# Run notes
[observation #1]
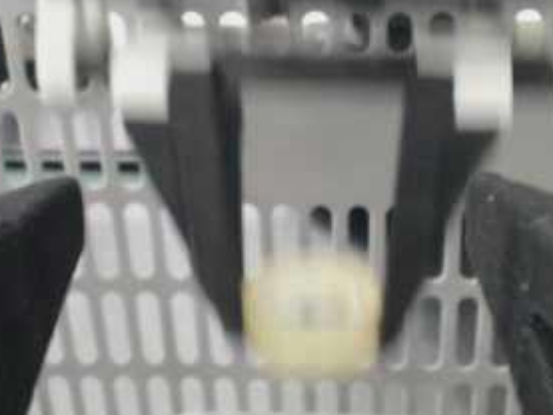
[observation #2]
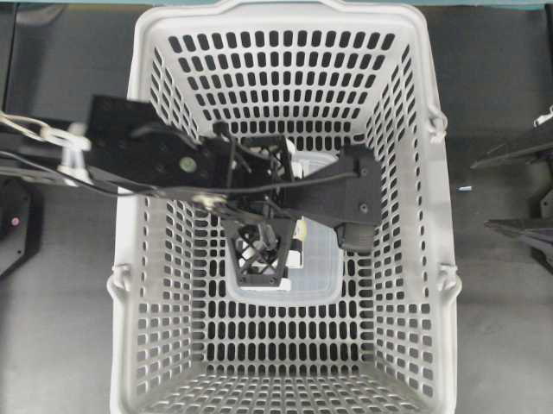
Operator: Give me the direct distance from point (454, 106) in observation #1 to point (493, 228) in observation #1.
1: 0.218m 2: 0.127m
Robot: 2
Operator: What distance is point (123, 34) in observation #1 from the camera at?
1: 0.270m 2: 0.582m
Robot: 1
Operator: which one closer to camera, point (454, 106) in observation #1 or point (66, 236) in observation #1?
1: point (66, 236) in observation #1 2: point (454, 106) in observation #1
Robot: 1
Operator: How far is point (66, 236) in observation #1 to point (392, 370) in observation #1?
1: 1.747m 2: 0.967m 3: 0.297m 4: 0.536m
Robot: 3
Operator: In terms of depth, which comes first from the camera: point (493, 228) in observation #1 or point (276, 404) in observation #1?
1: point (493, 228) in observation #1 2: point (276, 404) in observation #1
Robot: 1
